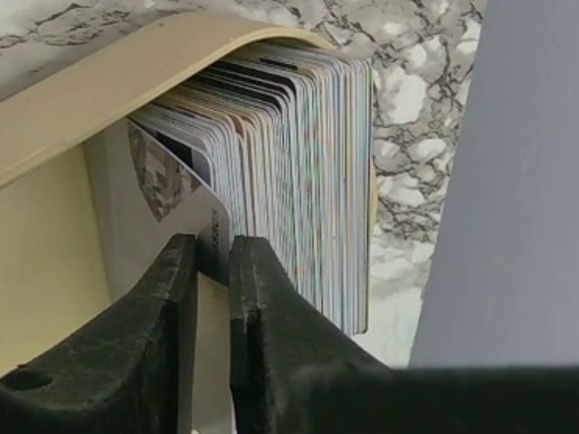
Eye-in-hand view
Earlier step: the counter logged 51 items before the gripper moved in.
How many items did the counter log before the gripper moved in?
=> The counter logged 51 items.
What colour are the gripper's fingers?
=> Black or dark grey
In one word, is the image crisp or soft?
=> Soft
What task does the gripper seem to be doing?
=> It seems to be handling a card at the end of a tightly packed row.
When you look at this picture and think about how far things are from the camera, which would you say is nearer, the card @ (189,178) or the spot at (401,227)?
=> card @ (189,178)
